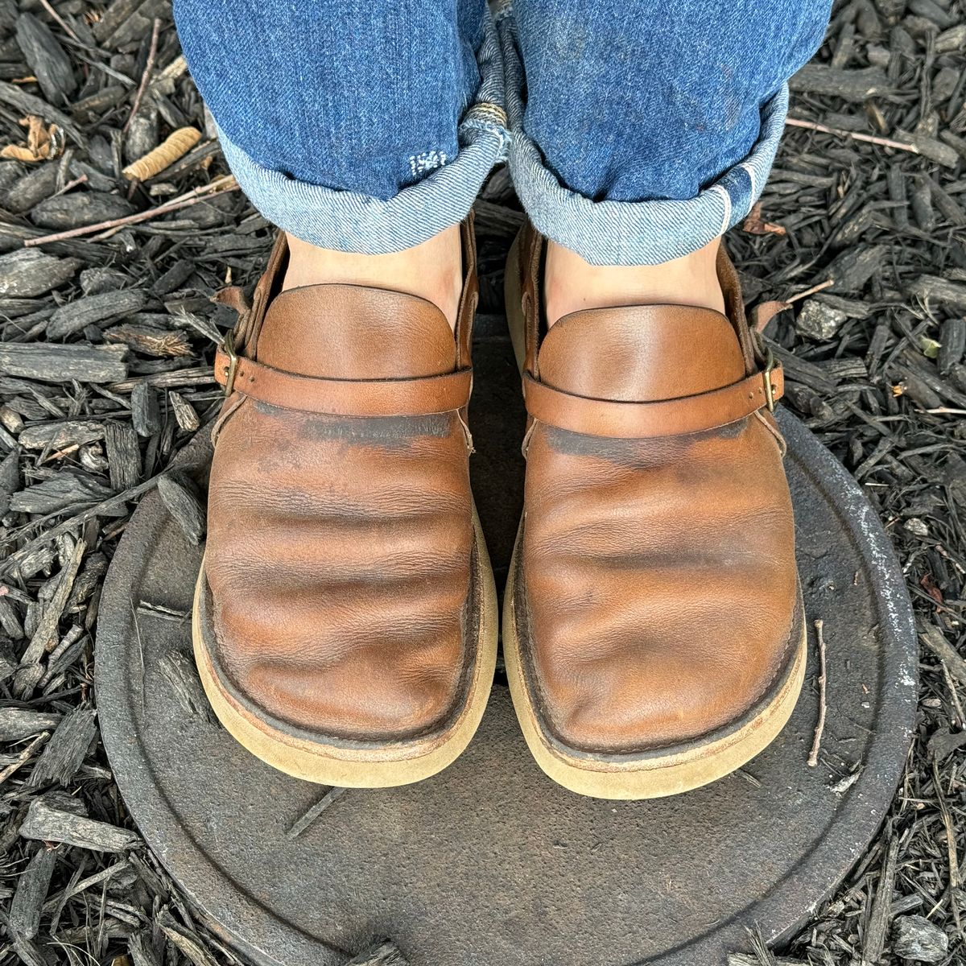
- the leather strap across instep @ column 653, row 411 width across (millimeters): 13
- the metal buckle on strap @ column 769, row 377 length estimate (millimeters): 27
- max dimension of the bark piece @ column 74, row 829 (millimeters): 46
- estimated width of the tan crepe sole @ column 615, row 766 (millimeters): 109
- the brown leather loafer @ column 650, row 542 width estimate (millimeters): 102
